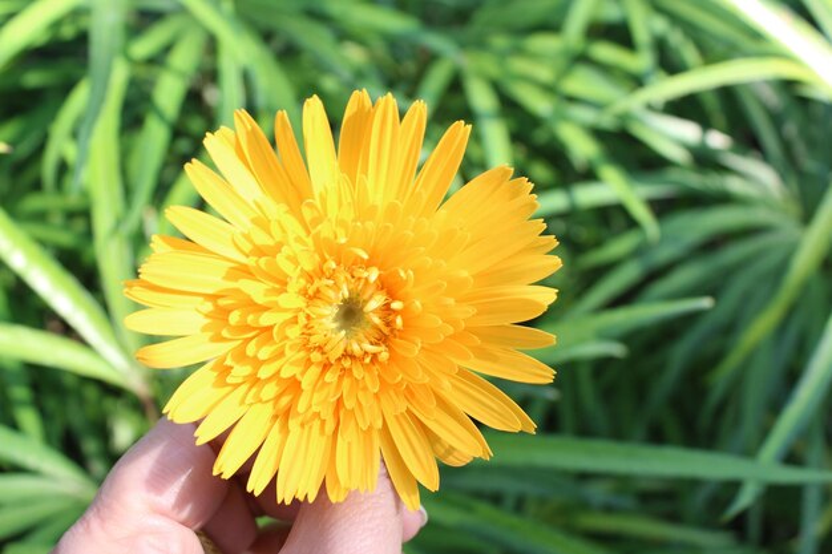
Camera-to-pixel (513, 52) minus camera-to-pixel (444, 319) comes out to 0.120 m.
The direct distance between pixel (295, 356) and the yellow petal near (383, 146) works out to 0.041 m.
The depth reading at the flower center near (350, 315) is 0.233 m.
